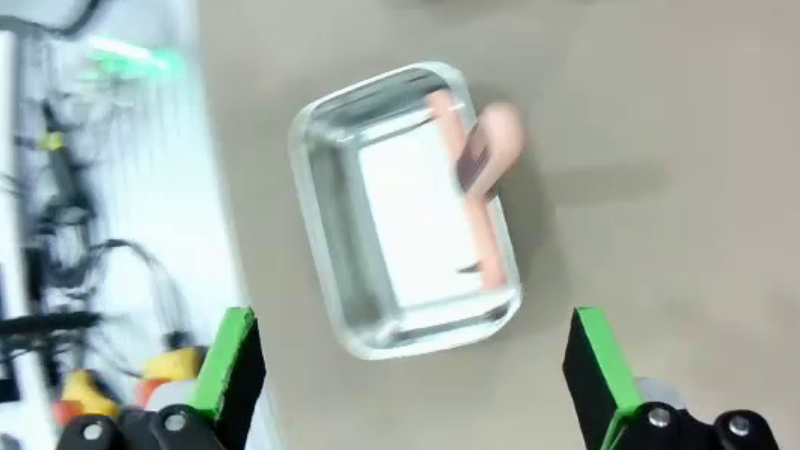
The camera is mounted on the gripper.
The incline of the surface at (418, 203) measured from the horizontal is 0°.
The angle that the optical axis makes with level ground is 69°.
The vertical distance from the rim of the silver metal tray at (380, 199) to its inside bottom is 2.2 inches.
